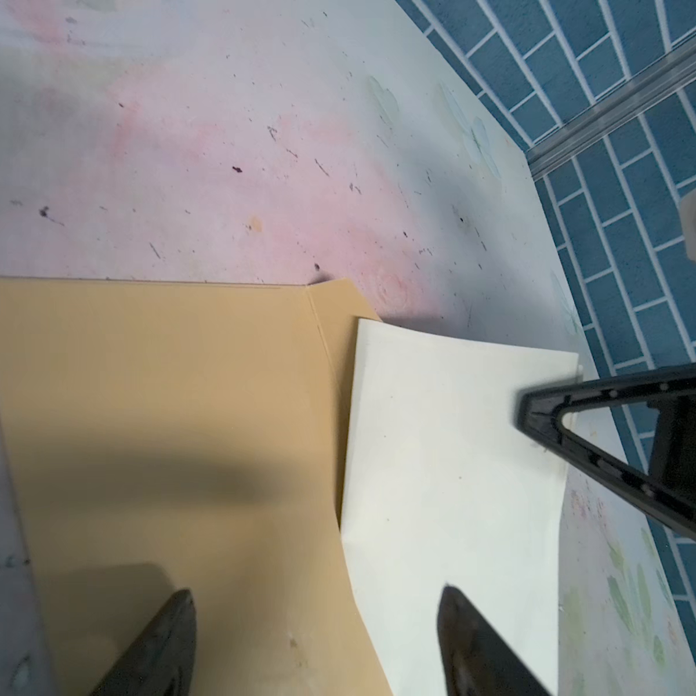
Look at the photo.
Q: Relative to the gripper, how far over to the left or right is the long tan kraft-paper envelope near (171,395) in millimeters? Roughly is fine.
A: left by 40
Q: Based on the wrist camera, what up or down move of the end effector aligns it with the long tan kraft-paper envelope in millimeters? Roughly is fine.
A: up by 33
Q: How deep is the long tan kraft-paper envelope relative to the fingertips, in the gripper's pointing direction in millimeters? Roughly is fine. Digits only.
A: 39
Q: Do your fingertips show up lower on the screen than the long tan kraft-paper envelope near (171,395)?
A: yes
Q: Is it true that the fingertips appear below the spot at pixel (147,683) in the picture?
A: no
